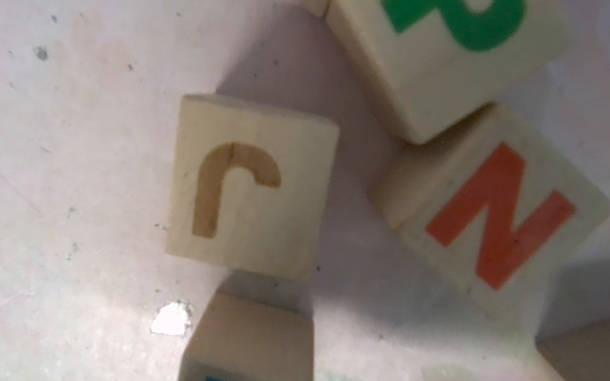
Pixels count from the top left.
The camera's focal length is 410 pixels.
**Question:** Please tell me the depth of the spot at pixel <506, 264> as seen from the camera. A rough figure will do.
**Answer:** The image puts the spot at pixel <506, 264> at a depth of 8 centimetres.

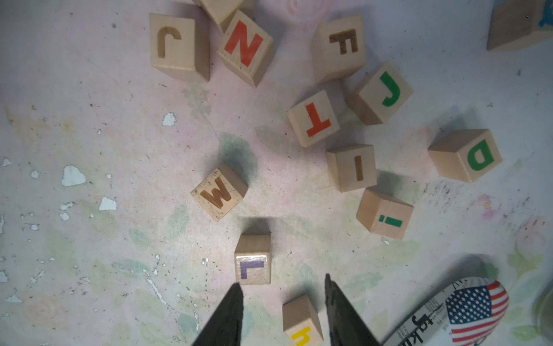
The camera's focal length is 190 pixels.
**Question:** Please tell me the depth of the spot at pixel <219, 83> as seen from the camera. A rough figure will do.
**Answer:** The image puts the spot at pixel <219, 83> at a depth of 16 centimetres.

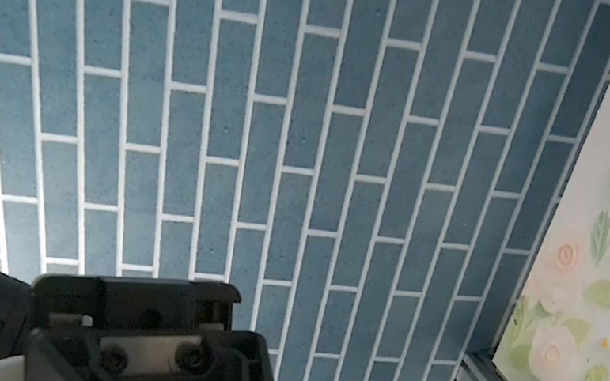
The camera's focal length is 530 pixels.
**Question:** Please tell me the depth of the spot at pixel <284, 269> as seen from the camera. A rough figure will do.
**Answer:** The image puts the spot at pixel <284, 269> at a depth of 60 centimetres.

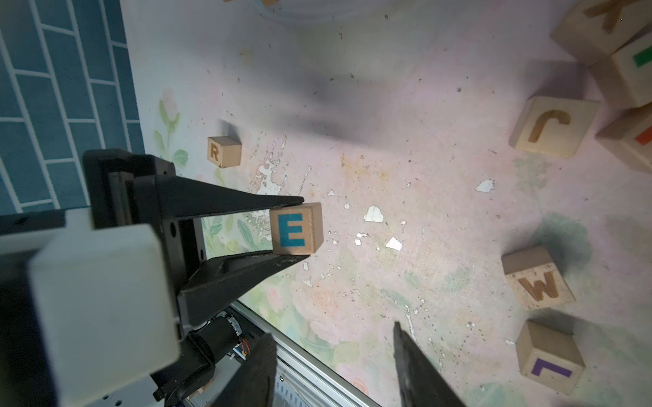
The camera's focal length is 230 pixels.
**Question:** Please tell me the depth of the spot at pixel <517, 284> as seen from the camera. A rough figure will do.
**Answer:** The image puts the spot at pixel <517, 284> at a depth of 17 centimetres.

